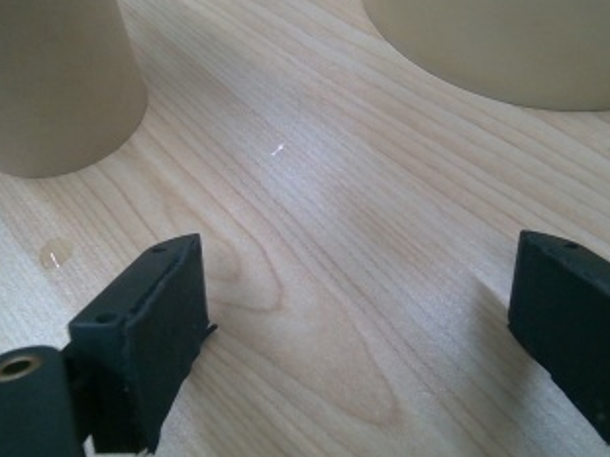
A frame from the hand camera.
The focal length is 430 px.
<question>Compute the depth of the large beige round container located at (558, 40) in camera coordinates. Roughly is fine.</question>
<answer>11cm.</answer>
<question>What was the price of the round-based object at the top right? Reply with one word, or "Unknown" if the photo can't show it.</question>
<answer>Unknown</answer>
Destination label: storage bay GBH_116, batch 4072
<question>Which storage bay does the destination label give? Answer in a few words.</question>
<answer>Storage bay GBH_116</answer>
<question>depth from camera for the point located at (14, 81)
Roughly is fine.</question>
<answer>10cm.</answer>
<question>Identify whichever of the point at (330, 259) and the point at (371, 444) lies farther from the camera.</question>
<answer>The point at (330, 259).</answer>
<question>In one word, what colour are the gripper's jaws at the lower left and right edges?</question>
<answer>Black</answer>
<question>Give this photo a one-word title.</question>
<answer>Tabletop</answer>
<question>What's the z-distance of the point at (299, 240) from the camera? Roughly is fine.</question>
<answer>11cm.</answer>
